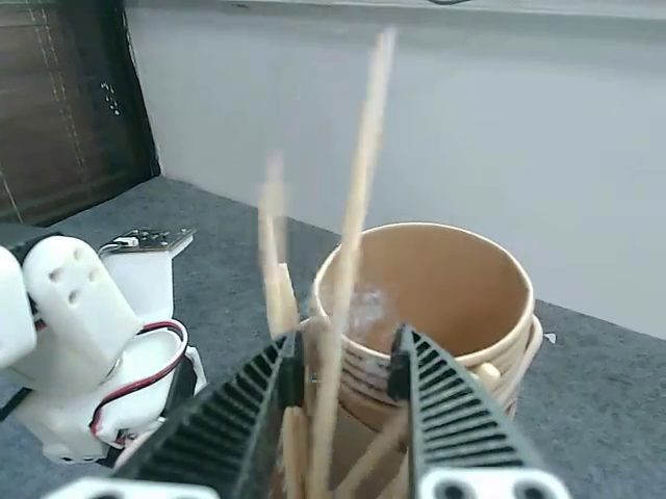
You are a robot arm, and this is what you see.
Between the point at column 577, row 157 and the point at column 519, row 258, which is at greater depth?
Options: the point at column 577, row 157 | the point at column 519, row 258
the point at column 519, row 258
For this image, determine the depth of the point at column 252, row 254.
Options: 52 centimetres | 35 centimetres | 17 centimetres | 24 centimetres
52 centimetres
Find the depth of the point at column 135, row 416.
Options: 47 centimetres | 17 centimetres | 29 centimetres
17 centimetres
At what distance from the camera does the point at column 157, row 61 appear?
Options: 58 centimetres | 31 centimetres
58 centimetres
